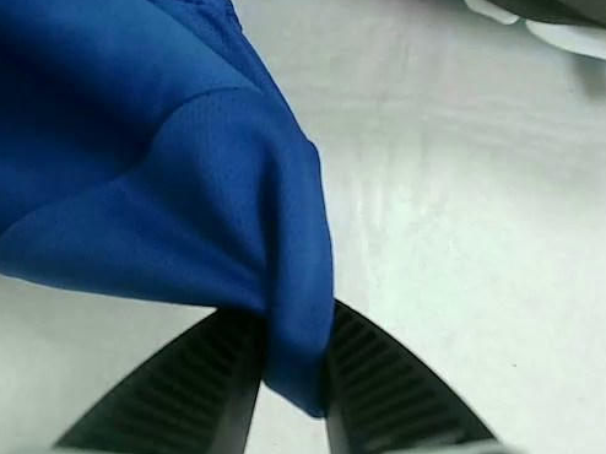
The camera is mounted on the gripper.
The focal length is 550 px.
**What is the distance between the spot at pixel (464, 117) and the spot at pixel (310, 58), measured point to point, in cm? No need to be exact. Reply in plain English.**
The distance separating the spot at pixel (464, 117) and the spot at pixel (310, 58) is roughly 6cm.

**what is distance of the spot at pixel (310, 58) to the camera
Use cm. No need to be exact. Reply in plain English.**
The z-distance from the camera to the spot at pixel (310, 58) is 19cm.

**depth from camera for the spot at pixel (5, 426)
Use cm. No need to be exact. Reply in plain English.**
The range from the camera to the spot at pixel (5, 426) is 18cm.

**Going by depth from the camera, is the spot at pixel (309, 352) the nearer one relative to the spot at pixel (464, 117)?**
yes

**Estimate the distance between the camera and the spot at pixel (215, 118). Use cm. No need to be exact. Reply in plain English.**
The camera's distance to the spot at pixel (215, 118) comes out to 12cm.

